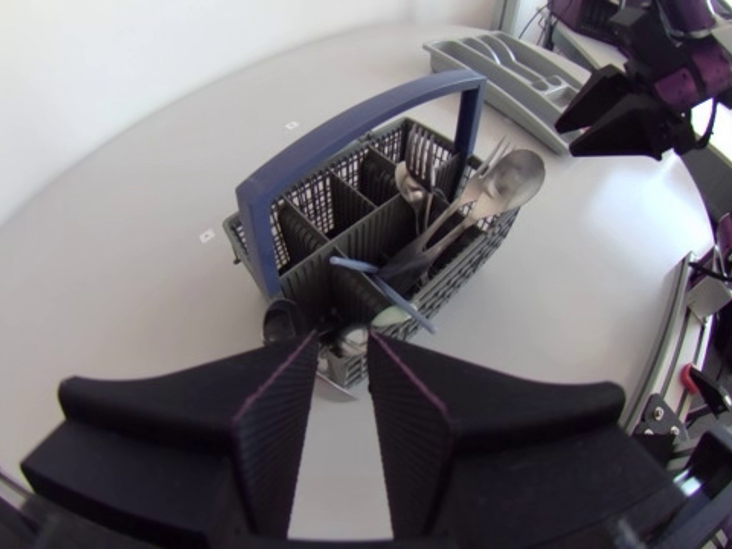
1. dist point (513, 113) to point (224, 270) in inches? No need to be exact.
20 inches
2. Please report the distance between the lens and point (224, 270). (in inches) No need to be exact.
15 inches
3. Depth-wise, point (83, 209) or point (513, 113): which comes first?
Point (83, 209)
